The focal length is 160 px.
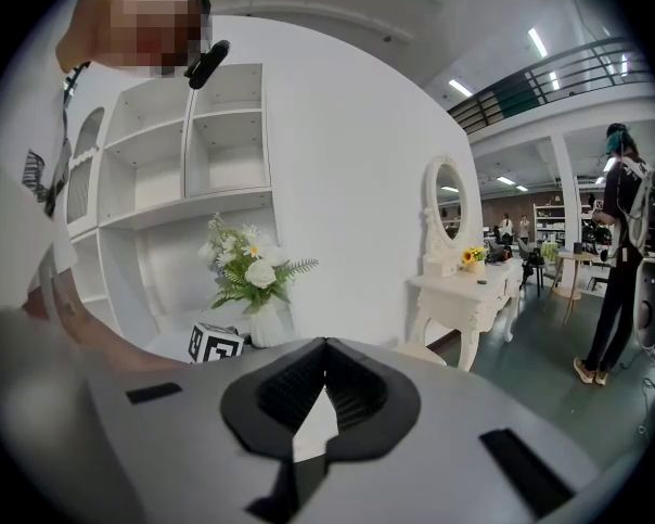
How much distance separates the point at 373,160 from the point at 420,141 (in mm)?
526

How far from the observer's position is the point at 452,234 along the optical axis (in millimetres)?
1140

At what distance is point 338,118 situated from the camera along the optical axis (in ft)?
2.465

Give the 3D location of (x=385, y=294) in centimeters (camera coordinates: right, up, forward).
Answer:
(37.1, -20.8, 100.2)

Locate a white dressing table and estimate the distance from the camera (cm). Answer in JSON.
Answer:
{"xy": [463, 288], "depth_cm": 74.9}

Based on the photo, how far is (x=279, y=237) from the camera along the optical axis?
1.754 ft

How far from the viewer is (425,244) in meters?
1.071

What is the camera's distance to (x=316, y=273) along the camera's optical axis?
831mm

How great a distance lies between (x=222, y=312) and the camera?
64.1 centimetres

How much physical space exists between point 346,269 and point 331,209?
0.327m

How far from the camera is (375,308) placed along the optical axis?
99.2cm

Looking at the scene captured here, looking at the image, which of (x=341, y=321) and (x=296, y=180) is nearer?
(x=296, y=180)

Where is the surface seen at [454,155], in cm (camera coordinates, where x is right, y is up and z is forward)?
(115.9, 97.1, 110.7)

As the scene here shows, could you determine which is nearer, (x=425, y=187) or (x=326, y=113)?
(x=326, y=113)

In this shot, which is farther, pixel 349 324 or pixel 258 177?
pixel 349 324

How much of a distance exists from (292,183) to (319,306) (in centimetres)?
63.9

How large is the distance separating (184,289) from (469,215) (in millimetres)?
2034

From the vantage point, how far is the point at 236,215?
69.5cm

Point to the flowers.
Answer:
(248, 271)
